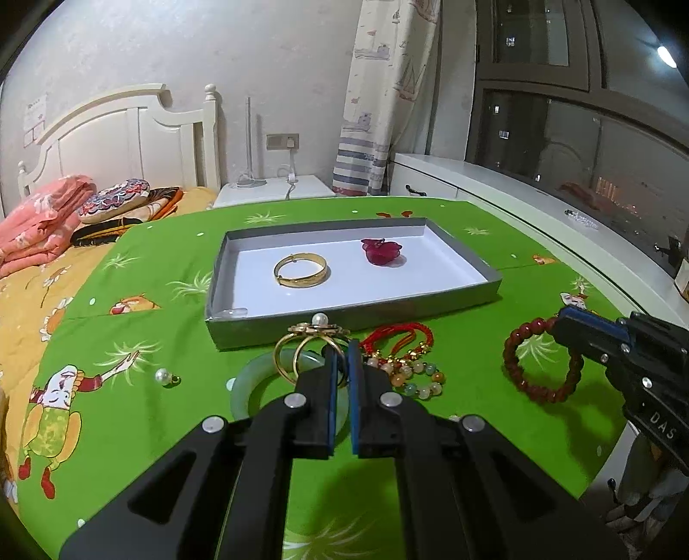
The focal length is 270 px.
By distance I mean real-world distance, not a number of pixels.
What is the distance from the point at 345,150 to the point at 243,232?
962 millimetres

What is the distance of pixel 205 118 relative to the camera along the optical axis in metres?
0.993

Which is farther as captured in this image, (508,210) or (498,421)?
(508,210)

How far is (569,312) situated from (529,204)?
46.1 centimetres

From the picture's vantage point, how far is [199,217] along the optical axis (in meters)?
0.432

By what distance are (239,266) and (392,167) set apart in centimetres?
86.5

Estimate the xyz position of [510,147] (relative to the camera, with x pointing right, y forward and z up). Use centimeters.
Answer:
(71.0, 86.0, 58.1)

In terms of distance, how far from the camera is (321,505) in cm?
10.9

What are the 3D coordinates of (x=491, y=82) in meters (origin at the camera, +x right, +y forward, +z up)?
(0.633, 0.761, 0.862)

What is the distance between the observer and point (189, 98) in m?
0.933

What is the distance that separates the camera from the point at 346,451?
140 millimetres

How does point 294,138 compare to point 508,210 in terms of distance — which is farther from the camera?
point 294,138

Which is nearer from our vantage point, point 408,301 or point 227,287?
point 408,301

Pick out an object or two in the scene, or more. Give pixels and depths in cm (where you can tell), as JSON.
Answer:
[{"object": "gold pearl ring", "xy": [311, 345]}, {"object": "gray tray", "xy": [353, 316], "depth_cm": 21.2}]

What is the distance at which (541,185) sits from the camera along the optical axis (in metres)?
0.782

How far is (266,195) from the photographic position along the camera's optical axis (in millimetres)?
1049

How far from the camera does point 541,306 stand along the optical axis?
0.874 ft

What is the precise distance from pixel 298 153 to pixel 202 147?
525mm
